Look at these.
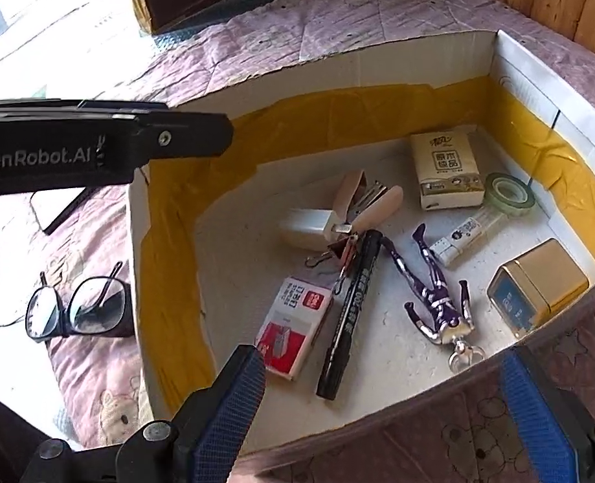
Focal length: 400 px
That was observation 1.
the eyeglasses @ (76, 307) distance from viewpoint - 12.6 inches
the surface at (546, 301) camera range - 8.5 inches
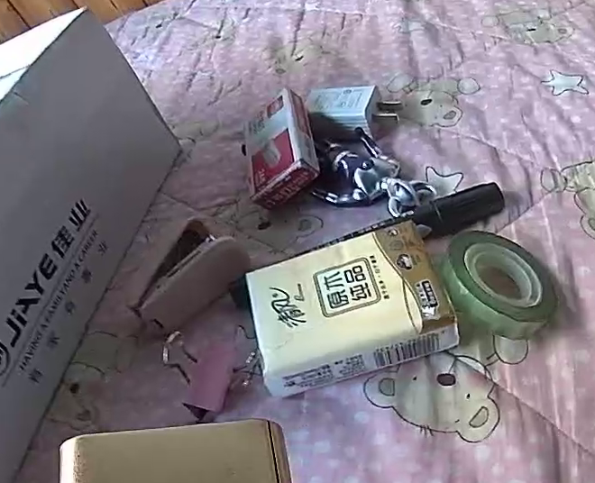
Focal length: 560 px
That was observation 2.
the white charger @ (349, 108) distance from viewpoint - 12.2 inches
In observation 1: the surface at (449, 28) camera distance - 19.2 inches
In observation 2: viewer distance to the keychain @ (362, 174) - 10.8 inches
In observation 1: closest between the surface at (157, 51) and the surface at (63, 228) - the surface at (63, 228)
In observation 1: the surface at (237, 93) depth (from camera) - 10.5 inches
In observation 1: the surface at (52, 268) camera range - 14.3 inches
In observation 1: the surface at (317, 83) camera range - 10.9 inches
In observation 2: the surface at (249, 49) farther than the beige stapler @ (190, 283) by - 7.9 inches
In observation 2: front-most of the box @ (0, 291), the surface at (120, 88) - the box @ (0, 291)
